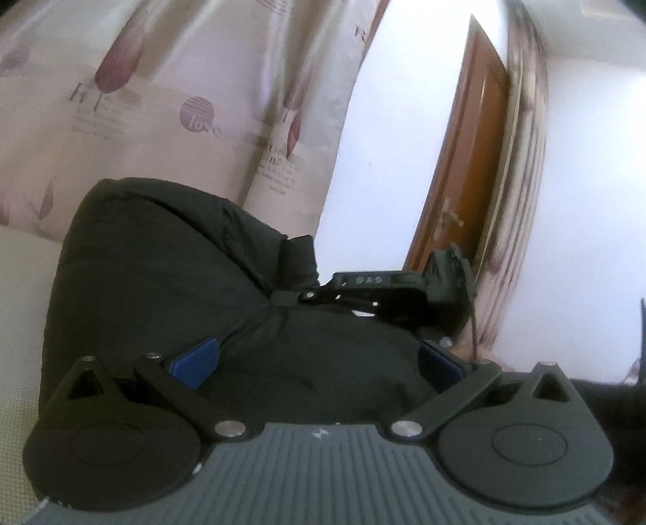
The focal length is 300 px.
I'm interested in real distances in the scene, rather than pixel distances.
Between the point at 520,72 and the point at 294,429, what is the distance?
1.914 meters

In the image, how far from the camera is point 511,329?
4.685ft

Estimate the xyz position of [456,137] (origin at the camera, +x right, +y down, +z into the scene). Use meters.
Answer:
(0.556, -0.527, 1.043)

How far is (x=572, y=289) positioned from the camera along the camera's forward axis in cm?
119.7

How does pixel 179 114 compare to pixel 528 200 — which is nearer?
pixel 179 114

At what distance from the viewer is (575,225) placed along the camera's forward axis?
1203 mm

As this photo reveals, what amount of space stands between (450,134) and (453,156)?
0.301 ft

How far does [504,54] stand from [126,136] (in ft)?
6.130

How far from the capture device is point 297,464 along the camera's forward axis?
52 millimetres

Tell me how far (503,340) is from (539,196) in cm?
87.0

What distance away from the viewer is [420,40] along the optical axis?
0.795 meters

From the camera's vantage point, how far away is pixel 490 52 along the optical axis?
1043 mm

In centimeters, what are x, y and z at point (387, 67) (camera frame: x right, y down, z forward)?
(21.0, -61.9, 76.0)

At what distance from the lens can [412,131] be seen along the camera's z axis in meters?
0.905

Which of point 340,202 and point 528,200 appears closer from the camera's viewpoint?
point 340,202

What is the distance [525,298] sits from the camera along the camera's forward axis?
4.577ft

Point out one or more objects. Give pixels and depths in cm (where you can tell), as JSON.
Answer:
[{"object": "brown wooden door", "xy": [464, 182], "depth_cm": 114.4}, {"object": "pale curtain", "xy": [182, 101], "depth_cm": 48.2}, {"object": "large black garment", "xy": [162, 275]}]

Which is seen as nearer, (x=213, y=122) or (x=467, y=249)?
(x=213, y=122)
